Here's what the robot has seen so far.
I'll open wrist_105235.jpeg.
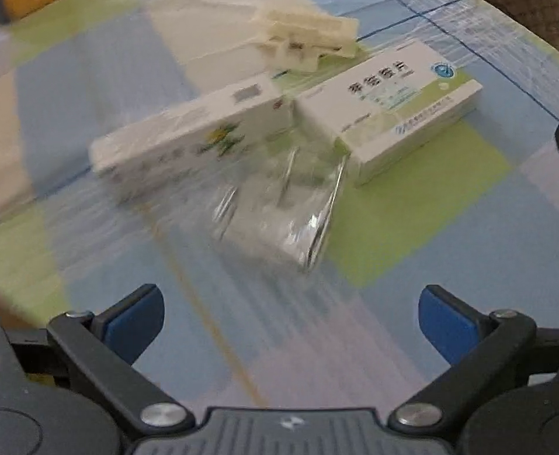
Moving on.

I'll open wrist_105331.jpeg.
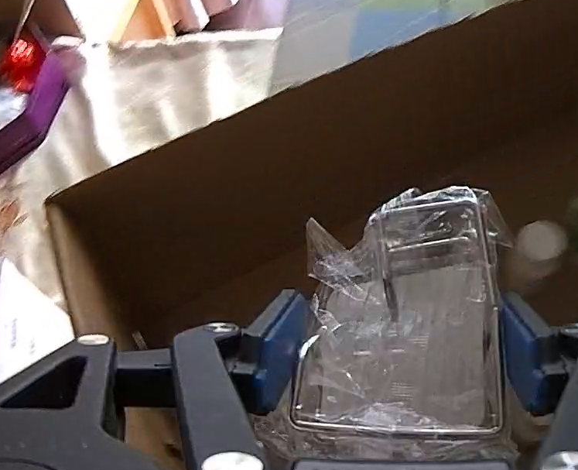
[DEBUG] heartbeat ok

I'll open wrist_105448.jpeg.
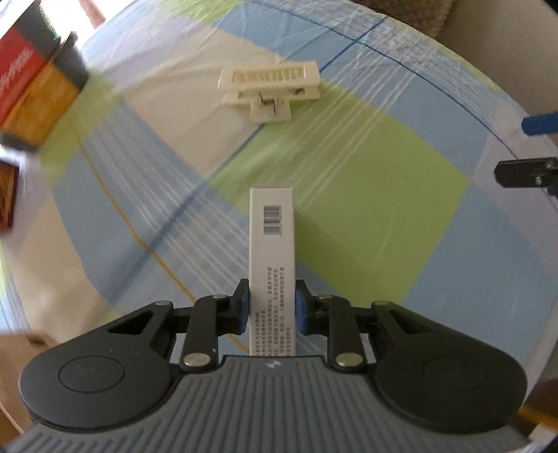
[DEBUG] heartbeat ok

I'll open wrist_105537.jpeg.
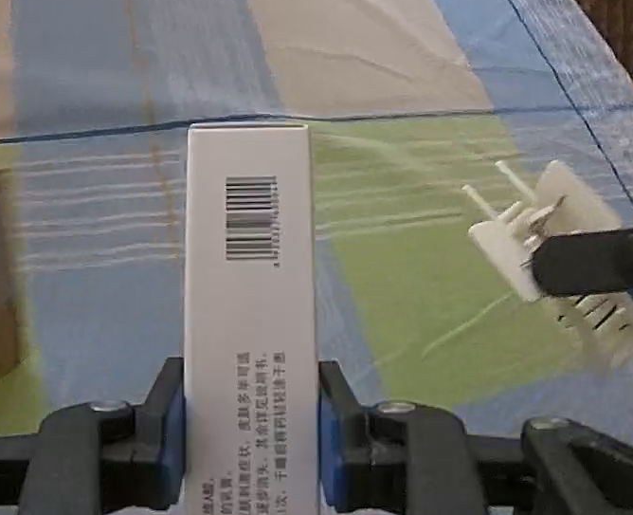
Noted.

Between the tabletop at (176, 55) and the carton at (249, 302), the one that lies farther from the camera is the tabletop.
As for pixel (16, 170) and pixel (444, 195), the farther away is pixel (444, 195).
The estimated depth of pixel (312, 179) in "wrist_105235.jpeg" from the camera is 27.3 centimeters.
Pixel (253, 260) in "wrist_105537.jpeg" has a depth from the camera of 13.0 centimeters.
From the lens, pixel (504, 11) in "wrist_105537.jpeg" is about 49.9 centimeters away.
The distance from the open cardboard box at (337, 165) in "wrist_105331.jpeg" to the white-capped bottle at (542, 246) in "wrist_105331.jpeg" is 12.0 centimeters.
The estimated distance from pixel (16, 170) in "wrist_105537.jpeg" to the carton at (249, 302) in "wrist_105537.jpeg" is 22.6 centimeters.
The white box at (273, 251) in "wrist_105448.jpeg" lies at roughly 13.0 centimeters from the camera.
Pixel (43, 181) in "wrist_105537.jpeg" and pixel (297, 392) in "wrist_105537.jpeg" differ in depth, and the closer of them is pixel (297, 392) in "wrist_105537.jpeg".
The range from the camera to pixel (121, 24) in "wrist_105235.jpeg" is 36.9 centimeters.
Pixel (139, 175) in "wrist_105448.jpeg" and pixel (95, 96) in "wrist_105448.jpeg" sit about 17.2 centimeters from each other.
